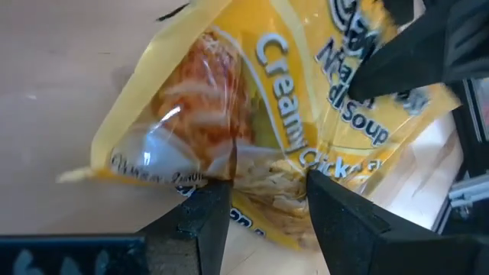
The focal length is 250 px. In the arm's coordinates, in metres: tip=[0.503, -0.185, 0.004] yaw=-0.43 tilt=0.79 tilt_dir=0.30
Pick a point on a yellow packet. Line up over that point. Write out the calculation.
Yellow packet: at (252, 145)
Spot straight below the gripper: (269, 183)
Error right in the picture ≈ -0.015 m
Error up in the picture ≈ 0.015 m
Picture right, in the arm's axes = (cos(yaw), sin(yaw)) = (cos(-0.43), sin(-0.43)) = (0.909, -0.417)
Picture up, in the arm's axes = (-sin(yaw), cos(yaw)) = (0.417, 0.909)
Move = error right * picture right + error up * picture up = -0.015 * (0.909, -0.417) + 0.015 * (0.417, 0.909) = (-0.007, 0.020) m
New position = tip + move = (0.503, -0.185) + (-0.007, 0.020) = (0.496, -0.165) m
Length of the move = sqrt((-0.007)^2 + 0.020^2) = 0.021 m
Lined up to begin with (within 0.02 m)? 0.021 >= 0.02, so no
